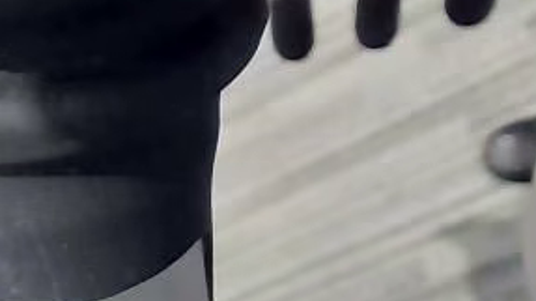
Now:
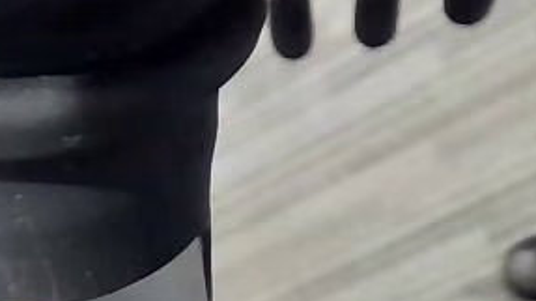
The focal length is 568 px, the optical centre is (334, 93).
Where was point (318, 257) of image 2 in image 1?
[301, 147]
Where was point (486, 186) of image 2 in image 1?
[470, 74]
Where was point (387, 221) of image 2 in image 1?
[370, 111]
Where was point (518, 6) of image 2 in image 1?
out of view
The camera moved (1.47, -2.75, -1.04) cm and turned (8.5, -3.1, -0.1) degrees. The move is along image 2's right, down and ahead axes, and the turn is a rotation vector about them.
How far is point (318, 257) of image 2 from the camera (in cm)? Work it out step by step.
Same point in image 1: (301, 147)
Lens distortion: small
Without the rotation = (301, 147) rotated by (-8.5, 3.1, 0.1) degrees = (331, 234)
Disparity in y = 234 - 257 = -23 px
Pixels from centre = 234 - 93 = 141 px
Depth = (focal length × move down - pixels from centre × move ahead) / disparity = (568 × (-2.75) - 141 × (-1.04)) / (-23) = (-1562 - (-146.64)) / (-23) = -1415.36 / (-23) = 61.5 cm
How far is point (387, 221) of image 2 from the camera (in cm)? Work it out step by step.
Same point in image 1: (370, 111)
Lens distortion: small
Without the rotation = (370, 111) rotated by (-8.5, 3.1, 0.1) degrees = (402, 197)
Disparity in y = 197 - 221 = -24 px
Pixels from centre = 197 - 93 = 104 px
Depth = (focal length × move down - pixels from centre × move ahead) / disparity = (568 × (-2.75) - 104 × (-1.04)) / (-24) = (-1562 - (-108.16)) / (-24) = -1453.84 / (-24) = 60.6 cm
